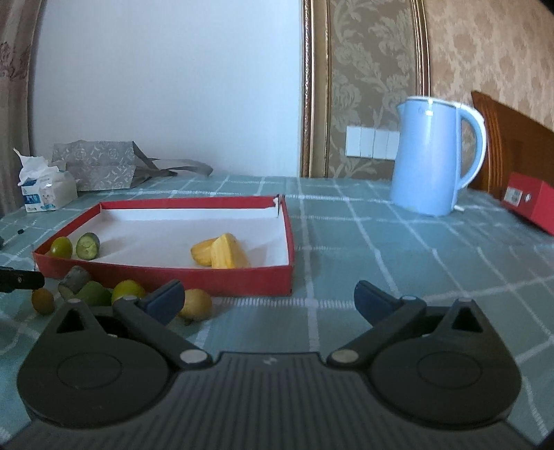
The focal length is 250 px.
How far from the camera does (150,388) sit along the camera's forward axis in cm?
4.1

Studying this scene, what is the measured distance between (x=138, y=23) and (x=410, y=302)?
1086mm

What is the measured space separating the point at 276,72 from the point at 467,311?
0.827 metres

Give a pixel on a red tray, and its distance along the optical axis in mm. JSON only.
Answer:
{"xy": [215, 282], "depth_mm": 222}

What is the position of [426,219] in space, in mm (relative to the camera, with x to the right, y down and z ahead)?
(296, 0, 421)

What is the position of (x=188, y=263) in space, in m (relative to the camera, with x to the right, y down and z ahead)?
(-0.091, 0.050, 0.281)

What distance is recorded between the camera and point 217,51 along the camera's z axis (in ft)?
2.306

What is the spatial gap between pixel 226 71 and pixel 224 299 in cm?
74.9

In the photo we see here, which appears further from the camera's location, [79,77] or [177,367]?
[79,77]

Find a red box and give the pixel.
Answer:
[530,206]

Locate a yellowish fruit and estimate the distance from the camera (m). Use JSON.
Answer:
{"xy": [196, 304], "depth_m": 0.194}

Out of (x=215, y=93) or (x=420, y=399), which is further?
(x=215, y=93)

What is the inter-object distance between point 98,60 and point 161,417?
44.84 inches

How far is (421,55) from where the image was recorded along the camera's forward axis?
22.97 inches

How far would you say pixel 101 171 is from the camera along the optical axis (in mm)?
541

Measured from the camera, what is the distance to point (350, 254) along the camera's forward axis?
31.2cm

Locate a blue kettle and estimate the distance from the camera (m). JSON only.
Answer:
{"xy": [433, 156], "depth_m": 0.417}

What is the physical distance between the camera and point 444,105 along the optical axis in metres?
0.377

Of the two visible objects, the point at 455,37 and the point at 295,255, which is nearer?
the point at 295,255

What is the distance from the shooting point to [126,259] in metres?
0.281

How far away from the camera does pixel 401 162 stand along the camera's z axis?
0.474 m
